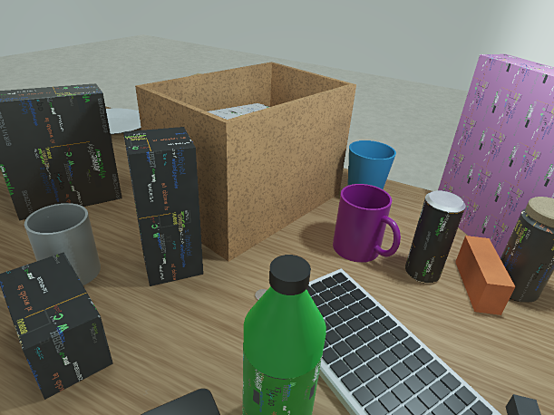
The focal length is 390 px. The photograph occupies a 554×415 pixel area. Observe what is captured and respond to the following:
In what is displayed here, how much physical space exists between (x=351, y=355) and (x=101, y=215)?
48.2cm

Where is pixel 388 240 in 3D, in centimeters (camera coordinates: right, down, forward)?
(19.3, 5.7, 66.5)

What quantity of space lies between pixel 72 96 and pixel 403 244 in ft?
1.896

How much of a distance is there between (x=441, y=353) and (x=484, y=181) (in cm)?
31.2

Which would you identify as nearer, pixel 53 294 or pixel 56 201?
pixel 53 294

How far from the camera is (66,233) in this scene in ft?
1.627

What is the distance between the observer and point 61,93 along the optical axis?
2.012ft

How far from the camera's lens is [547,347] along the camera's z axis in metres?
0.487

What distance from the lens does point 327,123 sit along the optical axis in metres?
0.656

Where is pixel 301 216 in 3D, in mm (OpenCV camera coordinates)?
(47, 16, 712)

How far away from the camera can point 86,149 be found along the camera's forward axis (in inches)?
26.02

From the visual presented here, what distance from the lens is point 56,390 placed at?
410 mm

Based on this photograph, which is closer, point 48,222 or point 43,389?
point 43,389

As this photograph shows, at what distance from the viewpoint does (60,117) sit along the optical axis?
617 mm

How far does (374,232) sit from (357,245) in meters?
0.032

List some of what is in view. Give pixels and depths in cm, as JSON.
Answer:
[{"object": "mug", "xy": [364, 224], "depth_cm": 57.4}, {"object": "box", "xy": [55, 323], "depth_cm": 39.2}]

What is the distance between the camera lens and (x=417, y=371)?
43.5cm
